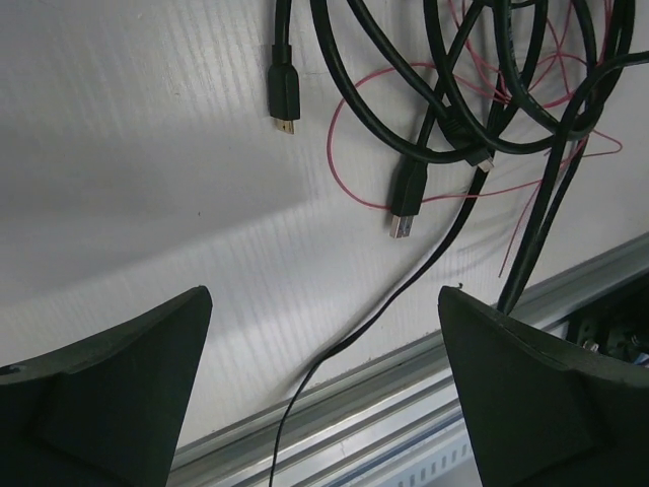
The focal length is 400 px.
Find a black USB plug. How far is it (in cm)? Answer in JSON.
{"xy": [282, 75], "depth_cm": 15.5}
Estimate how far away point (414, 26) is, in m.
0.175
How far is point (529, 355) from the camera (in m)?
0.082
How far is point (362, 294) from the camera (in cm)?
22.8
